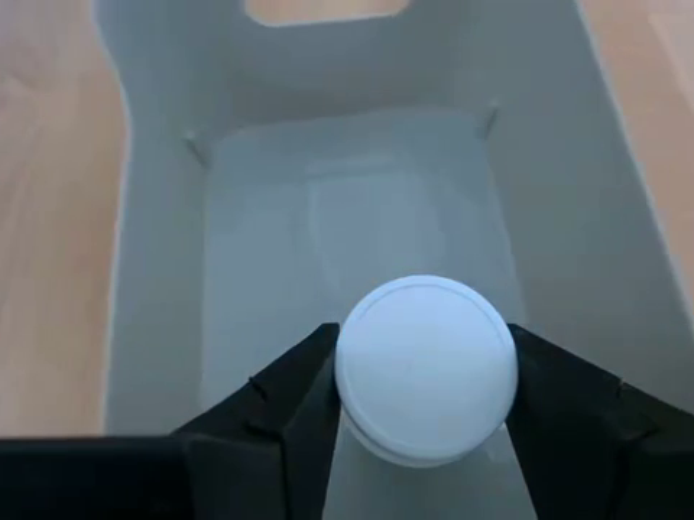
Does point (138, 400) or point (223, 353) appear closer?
point (138, 400)

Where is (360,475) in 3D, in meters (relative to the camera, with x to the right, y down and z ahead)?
(0.005, 0.073, 0.157)

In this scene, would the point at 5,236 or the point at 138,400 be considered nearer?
the point at 138,400

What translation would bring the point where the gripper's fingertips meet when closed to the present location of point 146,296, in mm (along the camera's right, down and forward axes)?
(-79, -8, 41)

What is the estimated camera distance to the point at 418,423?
0.276ft

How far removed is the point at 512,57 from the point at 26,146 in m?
0.213

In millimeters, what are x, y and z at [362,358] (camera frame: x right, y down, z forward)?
(3, 19, 89)

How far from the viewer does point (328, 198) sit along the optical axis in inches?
7.75

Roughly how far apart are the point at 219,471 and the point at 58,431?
165 millimetres

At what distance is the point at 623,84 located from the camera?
0.211 m

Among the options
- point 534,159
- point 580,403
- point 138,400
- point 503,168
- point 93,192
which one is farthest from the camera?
point 93,192

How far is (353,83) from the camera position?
188 mm

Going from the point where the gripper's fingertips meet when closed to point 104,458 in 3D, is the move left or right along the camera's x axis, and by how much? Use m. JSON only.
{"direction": "left", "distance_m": 0.034}

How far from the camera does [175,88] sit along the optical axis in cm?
17.4

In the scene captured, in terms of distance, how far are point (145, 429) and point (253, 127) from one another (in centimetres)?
12.9

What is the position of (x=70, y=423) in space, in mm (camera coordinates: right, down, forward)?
(-99, 59, 172)

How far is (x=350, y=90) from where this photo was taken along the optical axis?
0.192 metres

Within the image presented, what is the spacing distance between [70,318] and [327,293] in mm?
101

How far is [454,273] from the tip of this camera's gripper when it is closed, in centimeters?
7.8

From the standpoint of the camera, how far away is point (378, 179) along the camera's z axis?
19.8 centimetres

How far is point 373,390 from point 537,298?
0.336 feet

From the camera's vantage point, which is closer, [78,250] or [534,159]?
[534,159]

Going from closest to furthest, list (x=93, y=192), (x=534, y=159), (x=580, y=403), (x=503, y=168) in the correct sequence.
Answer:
(x=580, y=403), (x=534, y=159), (x=503, y=168), (x=93, y=192)

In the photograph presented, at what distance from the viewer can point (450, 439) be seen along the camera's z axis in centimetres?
8.3

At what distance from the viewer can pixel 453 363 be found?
0.289 feet

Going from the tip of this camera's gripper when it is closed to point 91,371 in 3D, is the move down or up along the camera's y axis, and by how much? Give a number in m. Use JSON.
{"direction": "down", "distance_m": 0.023}

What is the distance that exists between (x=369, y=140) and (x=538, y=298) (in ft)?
0.321
